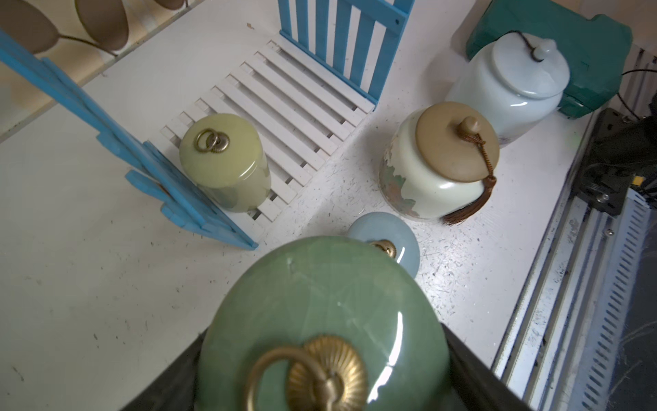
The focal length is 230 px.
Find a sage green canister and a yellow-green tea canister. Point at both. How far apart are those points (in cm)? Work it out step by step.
Sage green canister: pixel (319, 302), depth ≈ 6.6 cm
Yellow-green tea canister: pixel (224, 160), depth ≈ 22.0 cm
Gap across the image ≈ 11.7 cm
Depth gap = 22.0 - 6.6 = 15.4 cm
Straight-line distance = sqrt(gap across the image^2 + depth gap^2) = sqrt(11.7^2 + 15.4^2) = 19.3 cm
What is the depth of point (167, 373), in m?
0.07
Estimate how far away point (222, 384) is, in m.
0.06
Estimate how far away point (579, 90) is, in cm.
37.5
